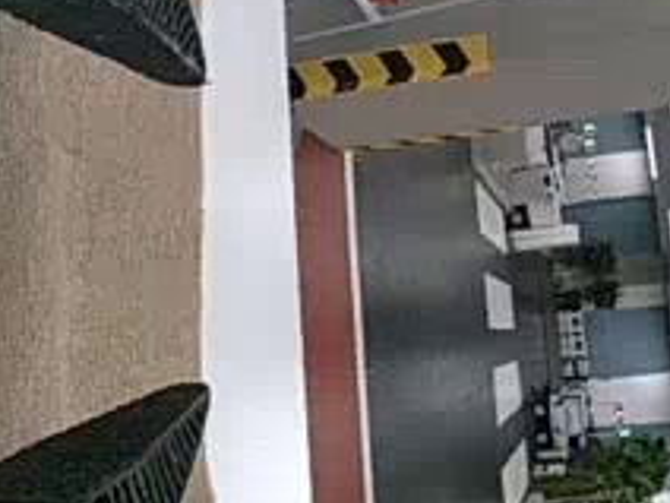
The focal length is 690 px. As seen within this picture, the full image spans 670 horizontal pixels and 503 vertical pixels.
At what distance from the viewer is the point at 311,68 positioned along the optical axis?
7.728ft

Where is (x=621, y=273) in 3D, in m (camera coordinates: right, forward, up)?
(4.159, 9.479, -0.336)

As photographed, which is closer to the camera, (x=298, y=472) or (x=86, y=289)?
(x=86, y=289)

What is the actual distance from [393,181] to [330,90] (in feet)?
5.663

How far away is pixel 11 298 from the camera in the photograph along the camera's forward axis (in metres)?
0.340

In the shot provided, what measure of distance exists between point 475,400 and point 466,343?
47.6 centimetres

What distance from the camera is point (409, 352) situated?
3998 millimetres

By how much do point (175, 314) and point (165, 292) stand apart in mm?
16

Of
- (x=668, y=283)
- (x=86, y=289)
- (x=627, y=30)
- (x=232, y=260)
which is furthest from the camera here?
(x=668, y=283)

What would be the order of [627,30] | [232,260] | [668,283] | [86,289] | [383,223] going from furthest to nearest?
[668,283] > [383,223] > [627,30] > [232,260] > [86,289]

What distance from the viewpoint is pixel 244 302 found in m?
0.543

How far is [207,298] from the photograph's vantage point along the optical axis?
49.7 centimetres

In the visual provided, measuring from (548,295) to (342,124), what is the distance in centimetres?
798.9

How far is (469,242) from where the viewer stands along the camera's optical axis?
612.5cm

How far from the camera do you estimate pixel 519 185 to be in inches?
338.93

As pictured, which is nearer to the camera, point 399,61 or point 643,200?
point 399,61

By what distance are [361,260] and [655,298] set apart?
736.9cm

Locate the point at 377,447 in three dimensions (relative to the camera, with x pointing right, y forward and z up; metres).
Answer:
(0.216, 3.362, -0.947)

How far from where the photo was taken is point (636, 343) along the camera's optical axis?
9310 millimetres

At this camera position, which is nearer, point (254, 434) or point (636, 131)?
point (254, 434)

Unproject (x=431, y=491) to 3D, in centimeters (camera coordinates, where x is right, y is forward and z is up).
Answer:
(58.5, 412.1, -144.4)

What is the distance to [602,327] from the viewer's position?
9.521 metres

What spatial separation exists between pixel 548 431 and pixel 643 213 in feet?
11.237
